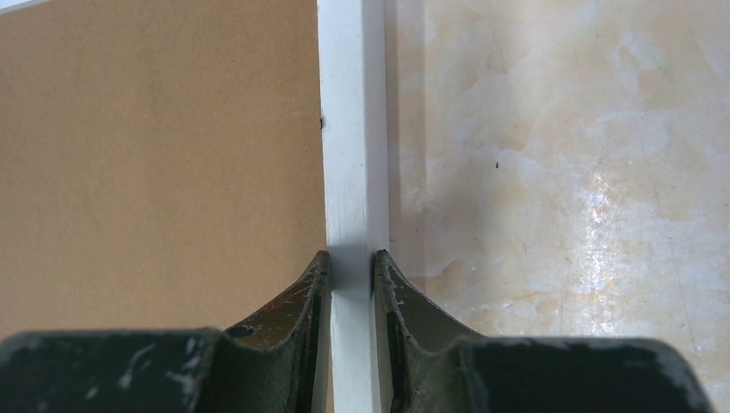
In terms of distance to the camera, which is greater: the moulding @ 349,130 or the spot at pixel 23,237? the spot at pixel 23,237
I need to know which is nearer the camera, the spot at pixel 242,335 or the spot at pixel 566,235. the spot at pixel 242,335
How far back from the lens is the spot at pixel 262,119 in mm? approximately 161 mm
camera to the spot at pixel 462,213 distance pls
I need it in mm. approximately 151 mm
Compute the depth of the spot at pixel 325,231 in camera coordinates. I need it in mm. approximately 144 mm
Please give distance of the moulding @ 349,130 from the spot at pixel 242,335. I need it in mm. approximately 87 mm
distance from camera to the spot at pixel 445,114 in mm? approximately 148 mm
